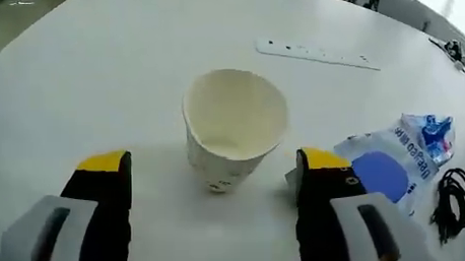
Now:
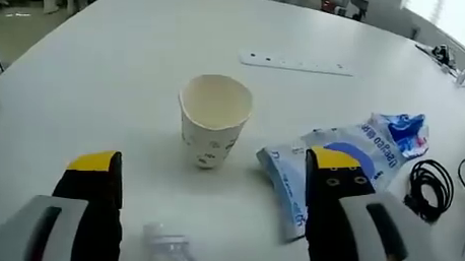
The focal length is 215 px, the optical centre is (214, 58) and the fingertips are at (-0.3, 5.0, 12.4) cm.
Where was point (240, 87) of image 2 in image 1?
[265, 89]
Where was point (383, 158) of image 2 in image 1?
[416, 168]
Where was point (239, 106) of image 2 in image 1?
[266, 113]
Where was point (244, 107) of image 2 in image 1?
[276, 115]
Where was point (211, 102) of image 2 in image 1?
[225, 107]
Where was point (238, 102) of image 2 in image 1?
[264, 108]
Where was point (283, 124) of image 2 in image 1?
[309, 126]
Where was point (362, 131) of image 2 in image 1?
[396, 136]
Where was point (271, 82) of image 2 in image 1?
[293, 76]
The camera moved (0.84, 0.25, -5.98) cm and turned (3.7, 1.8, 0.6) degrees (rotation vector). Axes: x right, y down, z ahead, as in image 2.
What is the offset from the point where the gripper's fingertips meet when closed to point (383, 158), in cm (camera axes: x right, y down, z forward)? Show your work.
Match in image 1: (416, 168)
Lens distortion: too large to triangulate
Depth ~ 20.5 cm
Right of the camera ~ 23.6 cm
Down from the camera ~ 14.0 cm
Offset = (right, down, depth) - fingertips = (23.6, 14.0, 20.5) - (-0.3, 5.0, 12.4) = (23.9, 9.0, 8.1) cm
Would closing now pinch that exact spot? no
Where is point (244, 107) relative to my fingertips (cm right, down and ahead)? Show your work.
Match in image 1: (276, 115)
Lens distortion: small
Without the rotation = (276, 115) rotated by (-3.7, -1.8, -0.6) degrees = (271, 129)
Disparity in x = 271 - 244 = 27 px
Pixels from centre = 271 - 214 = 57 px
Depth = (focal length * move right - pixels from centre * move ahead) / disparity = (215 * 0.84 - 57 * (-5.98)) / 27 = (180.6 - (-340.86)) / 27 = 521.46 / 27 = 19.3 cm
Right of the camera = (x - centre x) * depth / focal length = (244 - 214) * 19.3 / 215 = 2.7 cm
Down from the camera = (y - centre y) * depth / focal length = (107 - 58) * 19.3 / 215 = 4.4 cm
Offset = (right, down, depth) - fingertips = (2.7, 4.4, 19.3) - (-0.3, 5.0, 12.4) = (3.0, -0.6, 6.9) cm
Would closing now pinch that exact spot? no
